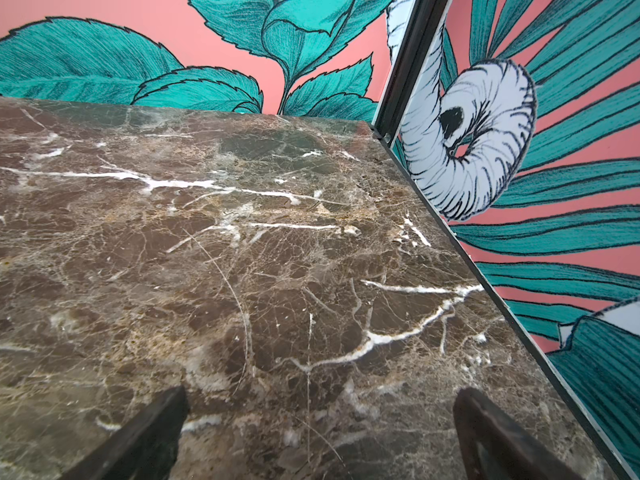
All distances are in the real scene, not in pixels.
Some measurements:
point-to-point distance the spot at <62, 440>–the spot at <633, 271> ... 0.380 meters
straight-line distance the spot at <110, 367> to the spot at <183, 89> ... 0.351 meters
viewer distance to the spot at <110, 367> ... 0.151 meters
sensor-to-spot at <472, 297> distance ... 0.237 meters
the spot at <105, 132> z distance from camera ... 0.288 meters
